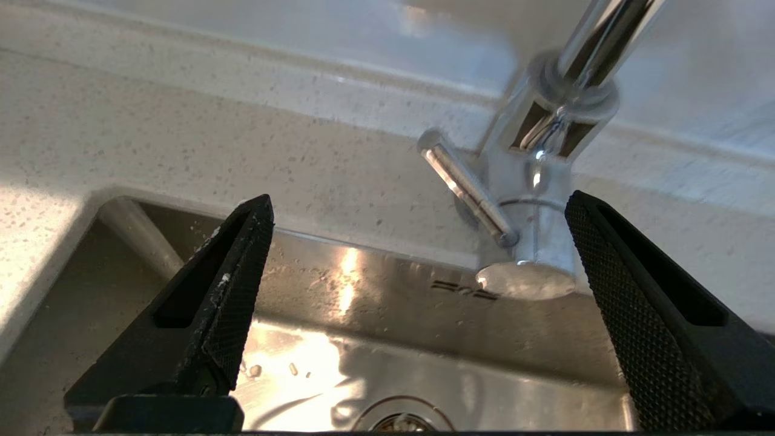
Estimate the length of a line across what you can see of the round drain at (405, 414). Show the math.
Real size ≈ 8.1 cm
Edges: (362, 414), (443, 414)
Size in the image = 443 - 362 = 81 px
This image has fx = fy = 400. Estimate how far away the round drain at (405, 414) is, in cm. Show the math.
Depth = focal length * real size / size in the image = 400 * 8.1 / 81 = 40.0 cm
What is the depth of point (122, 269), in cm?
31.5
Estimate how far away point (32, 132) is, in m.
0.293
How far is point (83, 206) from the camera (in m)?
0.270
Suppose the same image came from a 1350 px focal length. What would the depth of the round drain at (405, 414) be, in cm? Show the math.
Depth = focal length * real size / size in the image = 1350 * 8.1 / 81 = 135.0 cm
